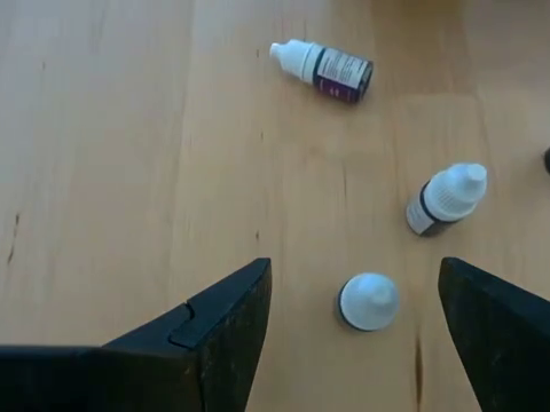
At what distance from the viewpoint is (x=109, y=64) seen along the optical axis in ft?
0.63

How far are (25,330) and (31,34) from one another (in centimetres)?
14.8

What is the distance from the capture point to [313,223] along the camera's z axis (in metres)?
0.15

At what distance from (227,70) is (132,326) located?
12.3 cm

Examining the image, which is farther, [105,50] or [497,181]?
[105,50]

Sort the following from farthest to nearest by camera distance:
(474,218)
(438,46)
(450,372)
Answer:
(438,46), (474,218), (450,372)

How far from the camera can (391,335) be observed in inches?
5.29

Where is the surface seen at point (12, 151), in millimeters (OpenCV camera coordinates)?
(-116, -24, 176)

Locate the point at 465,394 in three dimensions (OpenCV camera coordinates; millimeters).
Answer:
(68, 68, 125)

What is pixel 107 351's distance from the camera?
4.1 centimetres

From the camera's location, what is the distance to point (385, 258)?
0.476 ft

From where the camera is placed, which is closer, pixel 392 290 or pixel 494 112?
pixel 392 290

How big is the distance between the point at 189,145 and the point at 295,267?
0.07m

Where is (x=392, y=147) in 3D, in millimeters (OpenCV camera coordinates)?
(53, -27, 163)

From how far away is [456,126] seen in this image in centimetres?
16.5

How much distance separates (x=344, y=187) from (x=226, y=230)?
53 mm

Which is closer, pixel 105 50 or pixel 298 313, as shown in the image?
pixel 298 313

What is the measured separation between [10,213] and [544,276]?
0.22 meters

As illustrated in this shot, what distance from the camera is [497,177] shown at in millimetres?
154

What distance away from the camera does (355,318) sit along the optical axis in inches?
5.22

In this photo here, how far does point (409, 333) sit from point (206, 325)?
0.10m

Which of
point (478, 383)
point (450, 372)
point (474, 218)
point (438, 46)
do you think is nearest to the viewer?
point (478, 383)

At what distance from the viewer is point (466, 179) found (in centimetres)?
11.1
